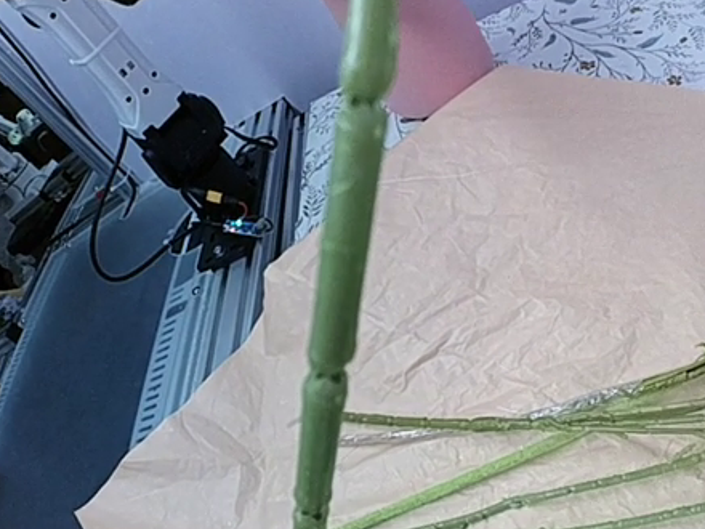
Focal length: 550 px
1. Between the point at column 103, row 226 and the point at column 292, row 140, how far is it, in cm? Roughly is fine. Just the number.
39
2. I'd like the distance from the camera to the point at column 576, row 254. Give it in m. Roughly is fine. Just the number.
0.32
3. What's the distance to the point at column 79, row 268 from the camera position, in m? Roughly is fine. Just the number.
0.78
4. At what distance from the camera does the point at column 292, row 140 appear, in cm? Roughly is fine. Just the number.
66
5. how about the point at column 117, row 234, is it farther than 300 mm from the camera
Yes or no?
Yes
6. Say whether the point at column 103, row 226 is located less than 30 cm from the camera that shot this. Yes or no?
No
